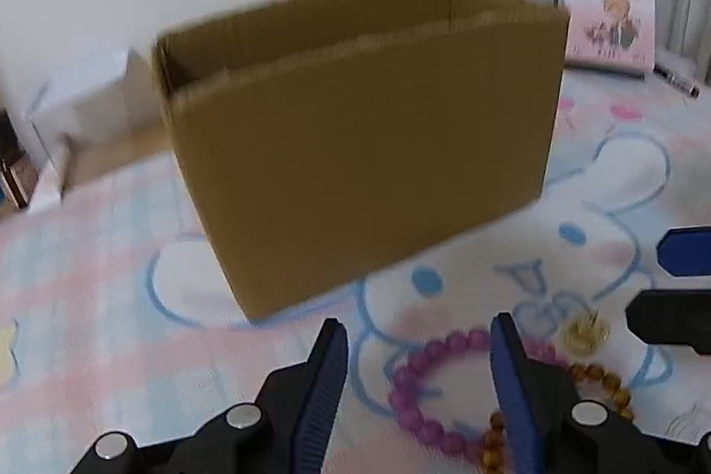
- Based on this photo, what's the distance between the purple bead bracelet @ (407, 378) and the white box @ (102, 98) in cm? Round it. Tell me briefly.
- Just about 37 centimeters.
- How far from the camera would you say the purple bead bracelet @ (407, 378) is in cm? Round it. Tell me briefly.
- Roughly 17 centimeters from the viewpoint.
